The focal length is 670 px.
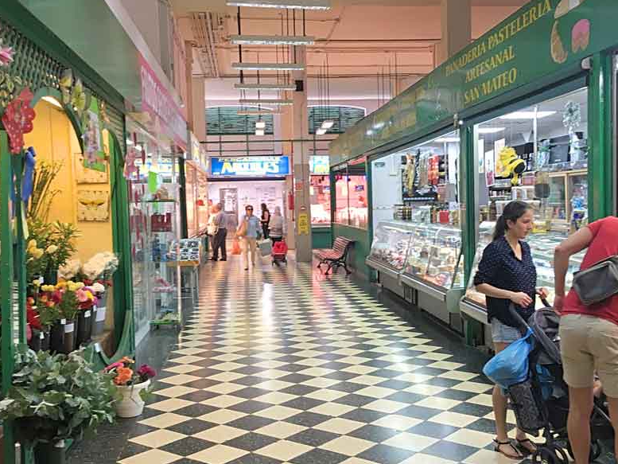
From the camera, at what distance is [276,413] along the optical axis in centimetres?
496

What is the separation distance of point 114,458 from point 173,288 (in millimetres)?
5296

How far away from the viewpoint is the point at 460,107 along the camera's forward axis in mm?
6871

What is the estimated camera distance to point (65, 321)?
15.3 feet

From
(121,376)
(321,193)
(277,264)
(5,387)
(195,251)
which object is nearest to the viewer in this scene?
(5,387)

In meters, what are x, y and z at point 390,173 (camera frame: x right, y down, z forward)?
(1.48, -1.07, 12.09)

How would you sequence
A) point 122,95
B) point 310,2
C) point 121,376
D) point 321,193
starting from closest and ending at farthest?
1. point 121,376
2. point 122,95
3. point 310,2
4. point 321,193

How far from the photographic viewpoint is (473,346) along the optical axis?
6815 mm

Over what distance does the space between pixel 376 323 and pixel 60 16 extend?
566cm

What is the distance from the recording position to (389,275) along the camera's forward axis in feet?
32.7

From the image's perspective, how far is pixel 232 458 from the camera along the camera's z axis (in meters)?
4.08

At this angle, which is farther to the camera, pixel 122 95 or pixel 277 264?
pixel 277 264

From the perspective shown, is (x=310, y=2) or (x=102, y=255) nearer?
(x=102, y=255)

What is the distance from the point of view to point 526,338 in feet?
12.2

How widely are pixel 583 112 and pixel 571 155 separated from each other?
346 mm

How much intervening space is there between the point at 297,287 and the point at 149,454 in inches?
323

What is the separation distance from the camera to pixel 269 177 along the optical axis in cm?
2446

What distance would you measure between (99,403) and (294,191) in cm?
1551

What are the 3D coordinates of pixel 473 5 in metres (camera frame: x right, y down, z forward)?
(3.07, -4.22, 12.30)

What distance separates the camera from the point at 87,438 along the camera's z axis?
452cm

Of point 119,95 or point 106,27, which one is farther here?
point 119,95

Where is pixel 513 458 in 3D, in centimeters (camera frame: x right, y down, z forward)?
(121, 134, 386)

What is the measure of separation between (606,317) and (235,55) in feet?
54.0
